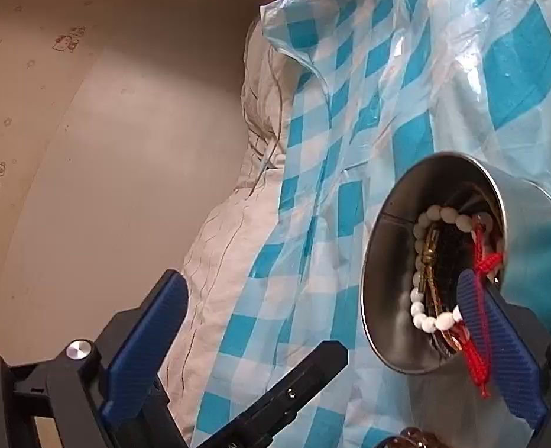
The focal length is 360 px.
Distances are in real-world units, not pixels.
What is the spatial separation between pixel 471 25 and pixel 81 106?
1025 millimetres

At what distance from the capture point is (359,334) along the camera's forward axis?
10.42 inches

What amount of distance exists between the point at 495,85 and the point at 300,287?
0.304m

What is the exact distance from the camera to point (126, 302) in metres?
0.807

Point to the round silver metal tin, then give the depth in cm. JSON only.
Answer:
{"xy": [534, 248], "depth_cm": 10.0}

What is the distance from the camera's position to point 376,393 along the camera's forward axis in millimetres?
216

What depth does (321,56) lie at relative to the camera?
608 mm

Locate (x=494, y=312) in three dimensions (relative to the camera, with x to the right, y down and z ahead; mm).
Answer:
(57, 26, 83)

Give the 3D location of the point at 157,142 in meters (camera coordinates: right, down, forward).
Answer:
(-0.322, -0.210, 0.929)

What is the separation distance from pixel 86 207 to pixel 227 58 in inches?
24.19

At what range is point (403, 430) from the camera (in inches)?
6.61

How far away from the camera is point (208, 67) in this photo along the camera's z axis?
1.022m

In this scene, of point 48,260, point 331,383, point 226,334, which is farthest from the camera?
point 48,260

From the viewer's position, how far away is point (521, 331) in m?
0.073

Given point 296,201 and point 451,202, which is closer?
point 451,202

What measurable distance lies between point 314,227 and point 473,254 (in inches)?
11.68

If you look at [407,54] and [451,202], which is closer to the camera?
[451,202]

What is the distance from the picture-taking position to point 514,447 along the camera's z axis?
3.99 inches
